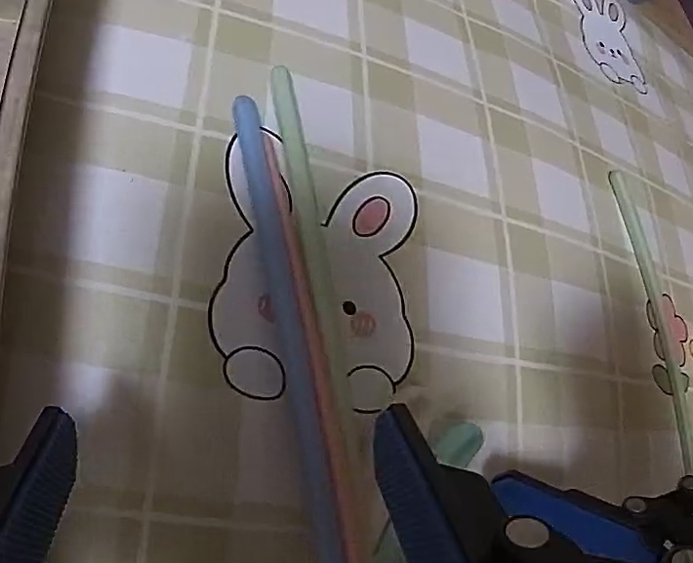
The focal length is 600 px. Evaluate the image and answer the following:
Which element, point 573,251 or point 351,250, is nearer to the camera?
point 351,250

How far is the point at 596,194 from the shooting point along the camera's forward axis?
29.1 cm

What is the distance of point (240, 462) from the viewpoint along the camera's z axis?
6.34 inches

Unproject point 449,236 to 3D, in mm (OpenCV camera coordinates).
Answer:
(40, -17, 228)

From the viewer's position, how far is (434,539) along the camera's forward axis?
8.4 cm

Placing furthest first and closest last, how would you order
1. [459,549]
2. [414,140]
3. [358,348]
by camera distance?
[414,140], [358,348], [459,549]

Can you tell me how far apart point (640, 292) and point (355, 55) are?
7.18 inches

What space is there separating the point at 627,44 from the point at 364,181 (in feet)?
1.006

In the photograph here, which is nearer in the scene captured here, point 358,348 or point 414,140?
point 358,348

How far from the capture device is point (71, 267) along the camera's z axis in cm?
15.6

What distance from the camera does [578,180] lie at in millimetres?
287

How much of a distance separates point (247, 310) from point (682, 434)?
9.19 inches

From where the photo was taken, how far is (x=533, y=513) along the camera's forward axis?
0.177 m

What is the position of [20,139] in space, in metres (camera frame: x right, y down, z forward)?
(-0.074, -0.033, 0.121)

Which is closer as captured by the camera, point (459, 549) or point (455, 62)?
point (459, 549)

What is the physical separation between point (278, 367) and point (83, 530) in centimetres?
7.4

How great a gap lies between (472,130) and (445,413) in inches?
5.01

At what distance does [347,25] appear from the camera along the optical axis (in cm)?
24.8

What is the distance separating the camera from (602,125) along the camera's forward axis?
0.323 metres

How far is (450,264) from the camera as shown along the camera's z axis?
223 millimetres

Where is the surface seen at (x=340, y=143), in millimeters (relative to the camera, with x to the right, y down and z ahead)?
(-2, -51, 219)

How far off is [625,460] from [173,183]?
0.714 feet

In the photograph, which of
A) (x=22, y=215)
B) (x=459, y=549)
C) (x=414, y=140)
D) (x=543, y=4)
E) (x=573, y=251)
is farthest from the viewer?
(x=543, y=4)
